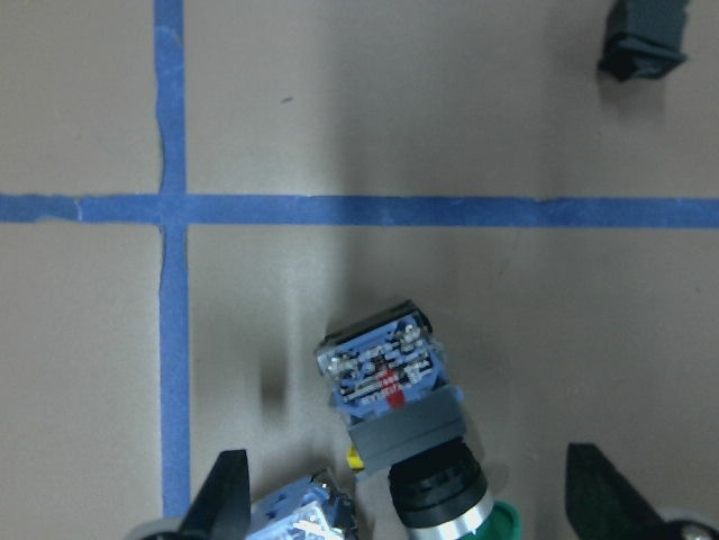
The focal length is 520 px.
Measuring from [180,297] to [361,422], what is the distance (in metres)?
0.076

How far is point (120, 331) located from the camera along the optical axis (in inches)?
7.12

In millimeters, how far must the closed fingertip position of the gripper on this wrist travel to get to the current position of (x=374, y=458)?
11

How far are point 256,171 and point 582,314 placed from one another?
0.400 feet

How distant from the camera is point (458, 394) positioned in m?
0.158

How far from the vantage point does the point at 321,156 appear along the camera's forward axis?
0.176 m

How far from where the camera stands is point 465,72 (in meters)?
0.174

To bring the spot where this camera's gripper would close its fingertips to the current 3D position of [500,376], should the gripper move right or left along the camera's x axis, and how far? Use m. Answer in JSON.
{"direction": "right", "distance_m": 0.036}

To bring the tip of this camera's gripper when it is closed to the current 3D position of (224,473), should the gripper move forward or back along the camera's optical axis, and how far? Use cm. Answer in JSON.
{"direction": "back", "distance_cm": 2.9}

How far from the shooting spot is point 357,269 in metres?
0.179

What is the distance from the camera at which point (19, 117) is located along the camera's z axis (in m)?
0.175

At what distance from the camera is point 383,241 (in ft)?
0.585

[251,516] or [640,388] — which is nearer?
[251,516]

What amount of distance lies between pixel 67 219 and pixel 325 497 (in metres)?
0.127

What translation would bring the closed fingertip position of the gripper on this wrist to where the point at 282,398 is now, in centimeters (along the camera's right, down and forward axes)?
(-4.1, -1.3, 2.3)

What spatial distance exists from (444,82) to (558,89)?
38 mm

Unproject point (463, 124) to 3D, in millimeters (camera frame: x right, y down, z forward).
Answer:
(34, -50, 175)

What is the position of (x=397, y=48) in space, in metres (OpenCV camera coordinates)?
(0.012, -0.074, 0.173)

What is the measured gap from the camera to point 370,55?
17.4 cm

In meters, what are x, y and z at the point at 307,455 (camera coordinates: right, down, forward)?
(-0.020, 0.065, 0.185)

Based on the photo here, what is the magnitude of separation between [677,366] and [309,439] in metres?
0.132

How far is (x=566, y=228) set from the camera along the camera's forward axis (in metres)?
0.177

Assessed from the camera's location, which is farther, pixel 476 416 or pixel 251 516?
pixel 476 416

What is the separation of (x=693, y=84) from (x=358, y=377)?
0.148m
